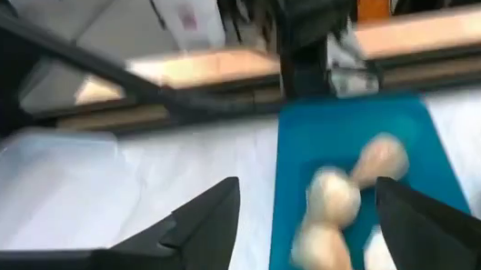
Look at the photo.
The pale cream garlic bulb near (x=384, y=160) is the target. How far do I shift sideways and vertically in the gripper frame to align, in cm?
right: 7.7 cm and down: 5.0 cm
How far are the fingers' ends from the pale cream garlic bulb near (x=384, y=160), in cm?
16.0 cm
